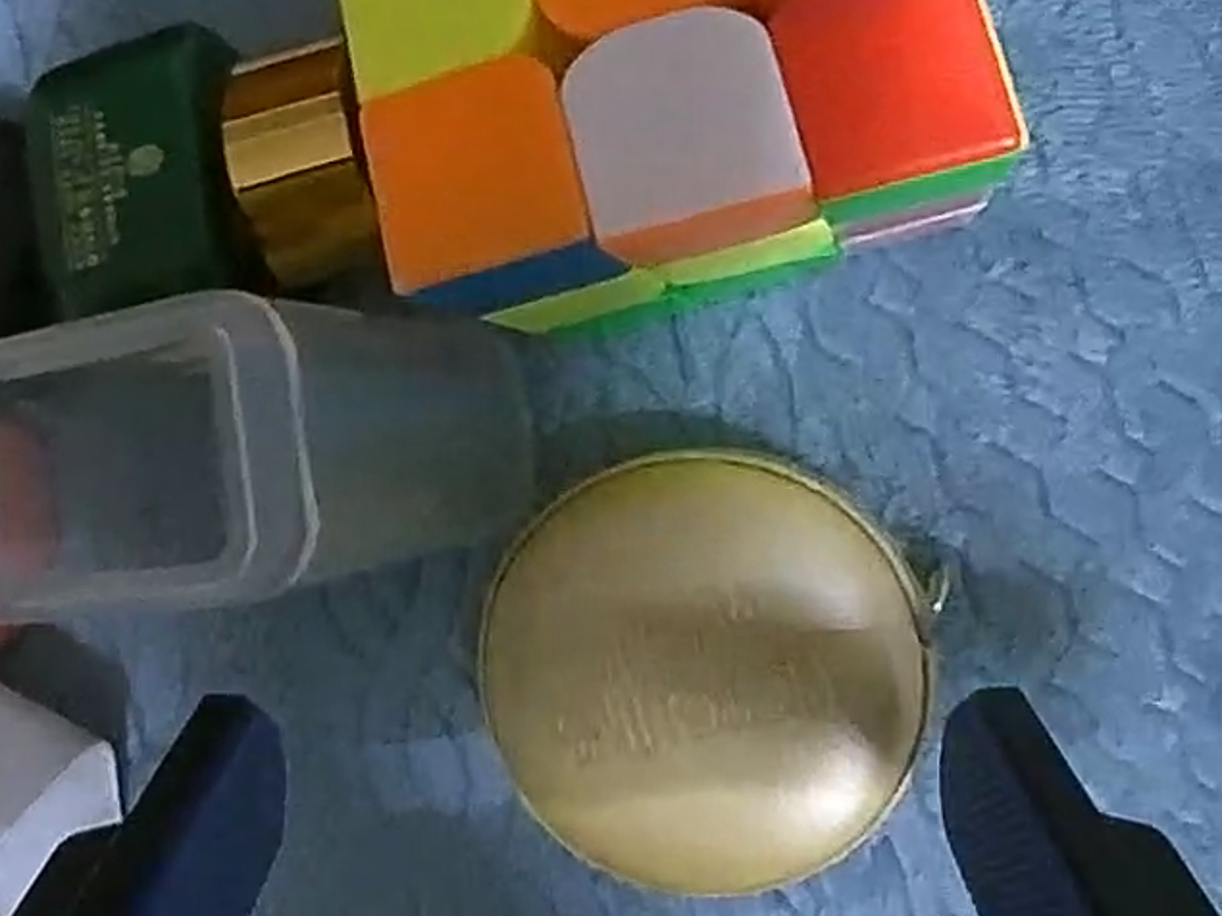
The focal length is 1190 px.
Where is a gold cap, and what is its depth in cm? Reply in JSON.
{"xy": [711, 678], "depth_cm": 12.7}
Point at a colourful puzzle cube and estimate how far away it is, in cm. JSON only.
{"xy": [668, 35], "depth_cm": 9.3}
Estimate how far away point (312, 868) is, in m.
0.157
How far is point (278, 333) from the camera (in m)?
0.098
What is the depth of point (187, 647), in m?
0.162
